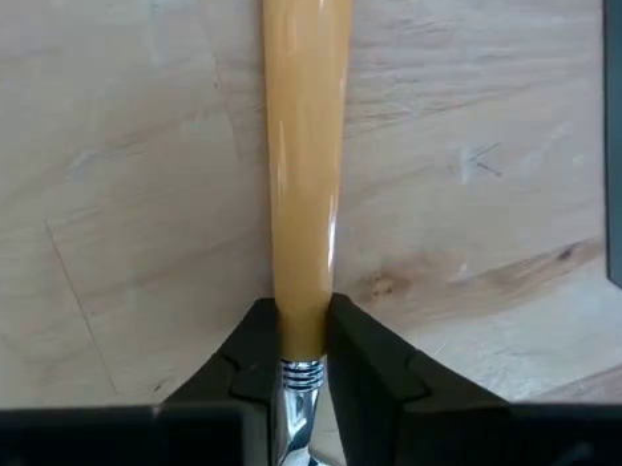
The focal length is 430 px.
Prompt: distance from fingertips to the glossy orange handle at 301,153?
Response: 1.8 inches

